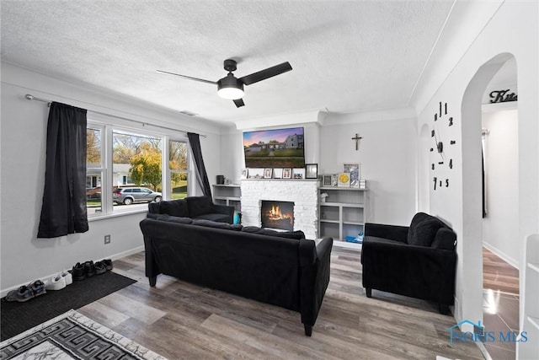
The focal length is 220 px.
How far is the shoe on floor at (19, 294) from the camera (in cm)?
246.2
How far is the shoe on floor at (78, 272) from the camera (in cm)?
292.0
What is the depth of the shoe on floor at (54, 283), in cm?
268.6
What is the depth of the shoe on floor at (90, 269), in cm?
303.5
